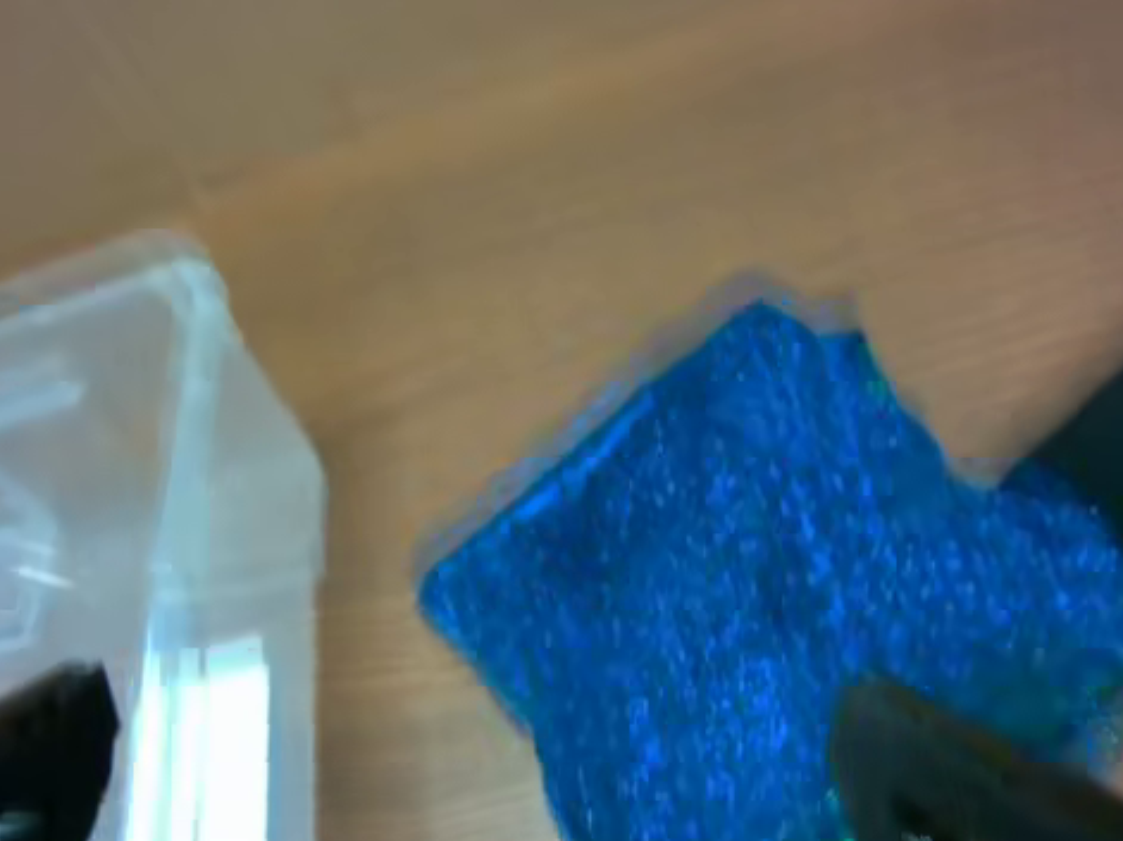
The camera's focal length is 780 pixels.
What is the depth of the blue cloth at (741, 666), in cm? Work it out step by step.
Real span: about 20.6 cm
Opposite edges: (555, 808), (977, 489)
Span in pixels = sqrt((977 - 555)^2 + (808 - 489)^2) = 529 px
Depth = focal length * real span / span in pixels = 780 * 20.6 / 529 = 30.4 cm
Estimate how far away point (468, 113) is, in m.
0.538
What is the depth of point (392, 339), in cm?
44.8
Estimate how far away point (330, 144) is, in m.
0.571
